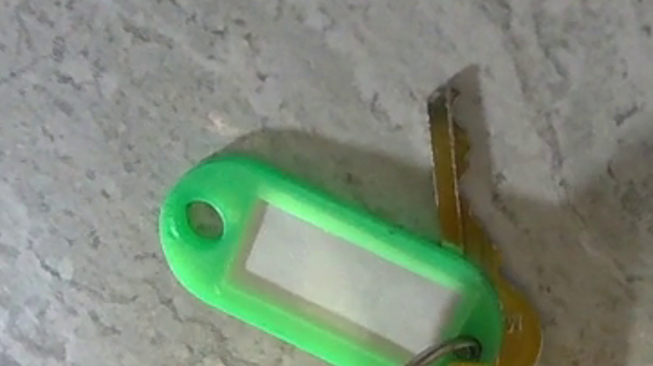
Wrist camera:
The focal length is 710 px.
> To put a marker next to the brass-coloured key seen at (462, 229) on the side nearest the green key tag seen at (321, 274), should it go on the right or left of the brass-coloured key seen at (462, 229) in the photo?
Left
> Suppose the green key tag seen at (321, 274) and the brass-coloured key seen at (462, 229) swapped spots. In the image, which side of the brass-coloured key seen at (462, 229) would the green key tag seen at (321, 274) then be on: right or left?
Right
